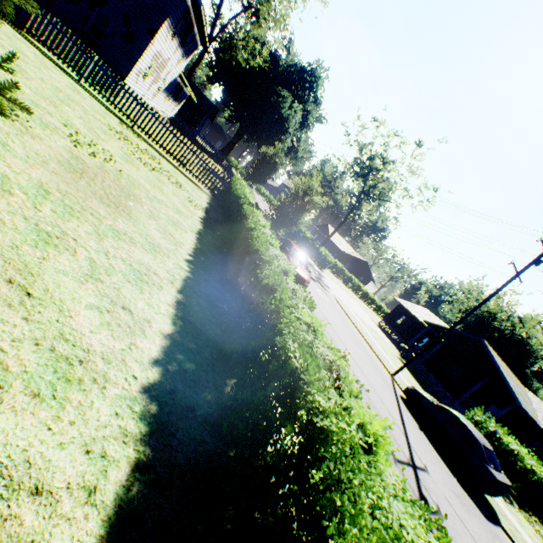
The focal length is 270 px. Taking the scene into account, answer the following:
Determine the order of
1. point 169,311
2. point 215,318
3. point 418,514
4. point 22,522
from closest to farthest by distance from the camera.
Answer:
point 22,522 → point 418,514 → point 169,311 → point 215,318

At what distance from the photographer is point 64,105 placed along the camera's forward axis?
9.60m

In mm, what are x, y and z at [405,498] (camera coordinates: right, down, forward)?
(1224, 2078, 2486)

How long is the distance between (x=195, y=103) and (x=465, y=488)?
1921 inches

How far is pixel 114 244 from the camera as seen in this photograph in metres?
5.38

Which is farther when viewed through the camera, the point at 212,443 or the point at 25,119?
the point at 25,119

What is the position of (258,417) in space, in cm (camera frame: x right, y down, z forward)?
(-17, 184, 342)

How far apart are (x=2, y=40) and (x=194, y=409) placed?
15.1 m

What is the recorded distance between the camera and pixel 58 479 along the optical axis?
7.33 feet

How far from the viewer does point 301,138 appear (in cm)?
6134

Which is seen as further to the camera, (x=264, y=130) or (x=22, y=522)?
(x=264, y=130)

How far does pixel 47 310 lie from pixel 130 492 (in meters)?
2.24

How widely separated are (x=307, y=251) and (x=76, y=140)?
36.4 m

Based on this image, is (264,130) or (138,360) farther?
(264,130)

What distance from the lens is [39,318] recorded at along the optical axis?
10.3 feet

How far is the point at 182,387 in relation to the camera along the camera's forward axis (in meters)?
3.93

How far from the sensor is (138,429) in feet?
9.89

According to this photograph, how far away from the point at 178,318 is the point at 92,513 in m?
3.09

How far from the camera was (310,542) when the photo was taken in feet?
7.25

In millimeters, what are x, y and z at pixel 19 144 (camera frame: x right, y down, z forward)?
(-5190, -2617, 5602)

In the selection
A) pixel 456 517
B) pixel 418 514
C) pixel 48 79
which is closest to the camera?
pixel 418 514

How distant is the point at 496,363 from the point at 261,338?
27478mm

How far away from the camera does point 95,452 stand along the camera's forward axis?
256 centimetres
